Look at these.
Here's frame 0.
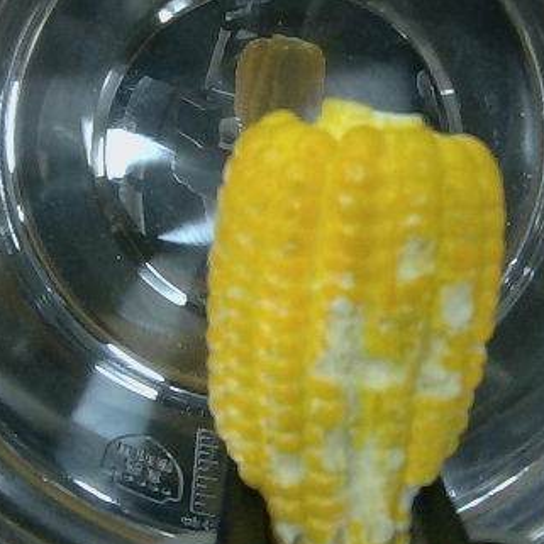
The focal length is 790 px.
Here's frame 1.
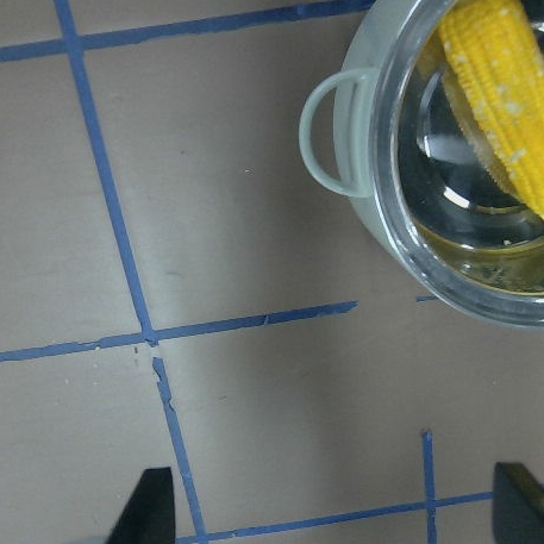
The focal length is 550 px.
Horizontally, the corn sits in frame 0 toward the right.
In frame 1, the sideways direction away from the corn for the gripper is left.
